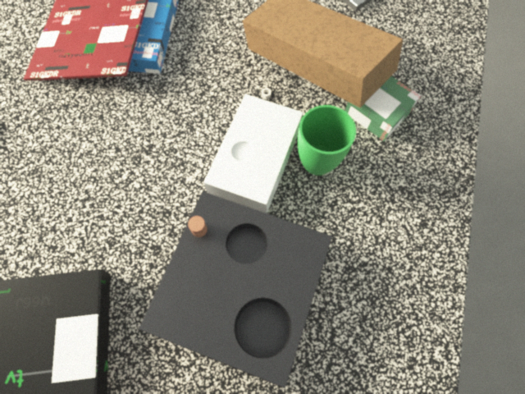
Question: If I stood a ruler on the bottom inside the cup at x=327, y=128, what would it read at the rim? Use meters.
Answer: 0.05 metres

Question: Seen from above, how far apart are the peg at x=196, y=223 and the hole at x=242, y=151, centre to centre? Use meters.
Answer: 0.08 metres

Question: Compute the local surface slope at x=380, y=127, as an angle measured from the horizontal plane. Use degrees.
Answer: 90°

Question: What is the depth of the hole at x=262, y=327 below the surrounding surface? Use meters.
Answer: 0.03 metres

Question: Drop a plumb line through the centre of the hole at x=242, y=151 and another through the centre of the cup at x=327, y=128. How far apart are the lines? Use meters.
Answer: 0.07 metres

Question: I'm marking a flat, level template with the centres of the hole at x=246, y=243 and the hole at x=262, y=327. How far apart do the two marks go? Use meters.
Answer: 0.07 metres

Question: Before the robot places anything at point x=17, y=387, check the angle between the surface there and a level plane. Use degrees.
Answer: 0°

